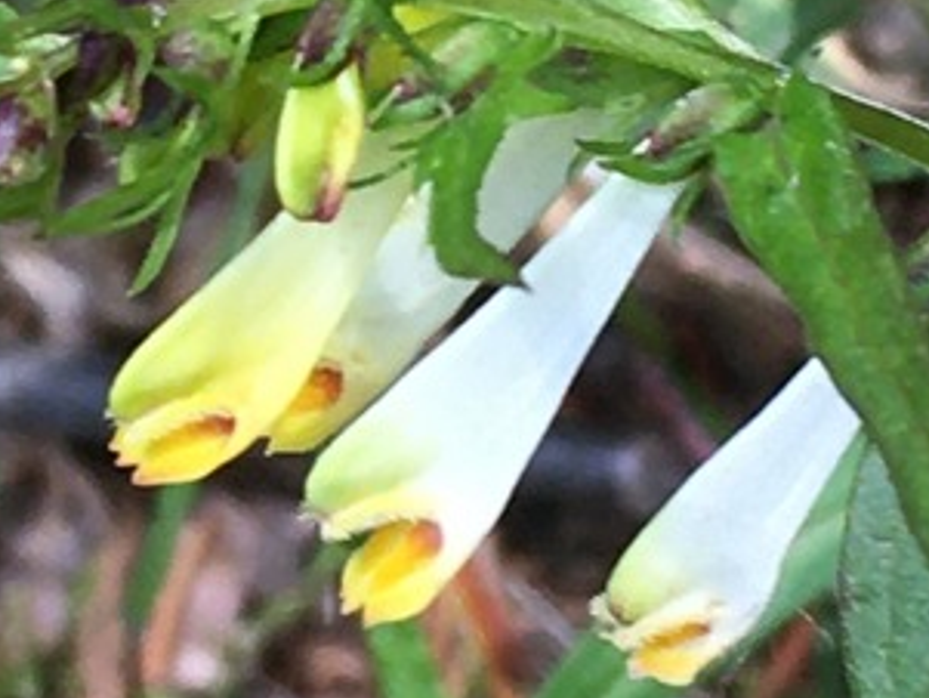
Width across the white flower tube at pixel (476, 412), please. 0.2 inches
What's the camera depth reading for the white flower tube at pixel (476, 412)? 4.3 inches
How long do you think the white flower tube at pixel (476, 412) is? 0.6 inches
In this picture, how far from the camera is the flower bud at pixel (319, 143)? 3.9 inches
